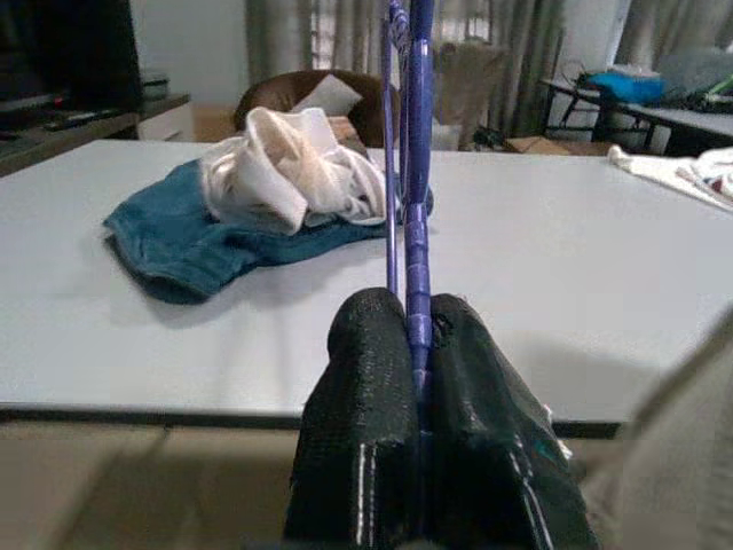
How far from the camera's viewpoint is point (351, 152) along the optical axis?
16.83 inches

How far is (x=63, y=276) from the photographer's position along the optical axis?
402mm

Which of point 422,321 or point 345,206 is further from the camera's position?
point 345,206

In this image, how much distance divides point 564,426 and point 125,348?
0.289 metres

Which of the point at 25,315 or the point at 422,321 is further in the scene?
the point at 25,315

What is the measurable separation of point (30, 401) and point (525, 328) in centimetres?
33.7

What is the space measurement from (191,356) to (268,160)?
0.518 ft

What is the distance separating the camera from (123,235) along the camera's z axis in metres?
0.418

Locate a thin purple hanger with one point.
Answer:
[410, 138]

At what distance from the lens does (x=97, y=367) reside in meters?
0.305

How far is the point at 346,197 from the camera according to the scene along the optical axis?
0.422 m

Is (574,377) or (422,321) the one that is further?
(574,377)

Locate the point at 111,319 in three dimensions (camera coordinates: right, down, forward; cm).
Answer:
(-18.9, 3.1, 35.1)

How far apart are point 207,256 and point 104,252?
0.165 metres

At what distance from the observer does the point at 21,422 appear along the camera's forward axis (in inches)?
10.97

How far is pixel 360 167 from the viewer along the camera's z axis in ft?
1.417

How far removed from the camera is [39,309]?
359mm

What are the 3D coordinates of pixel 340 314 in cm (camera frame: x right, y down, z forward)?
(-0.5, 0.7, 8.8)
